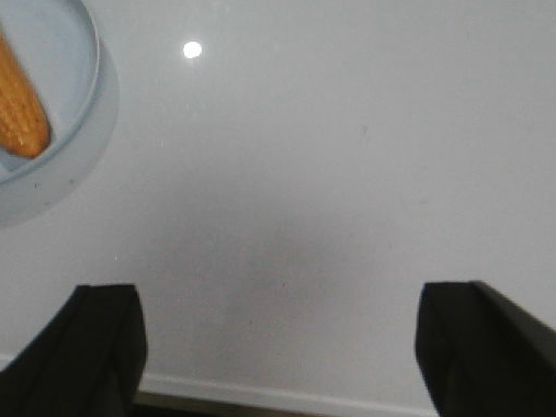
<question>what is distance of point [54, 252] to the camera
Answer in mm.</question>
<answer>around 347 mm</answer>
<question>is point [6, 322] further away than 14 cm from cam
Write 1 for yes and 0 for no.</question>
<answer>1</answer>
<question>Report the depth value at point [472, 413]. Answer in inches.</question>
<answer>around 3.3 in</answer>
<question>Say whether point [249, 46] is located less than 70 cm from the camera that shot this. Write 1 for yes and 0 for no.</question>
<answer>1</answer>
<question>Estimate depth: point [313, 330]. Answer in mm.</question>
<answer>around 330 mm</answer>
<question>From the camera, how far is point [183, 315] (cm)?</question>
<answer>around 33.4 cm</answer>
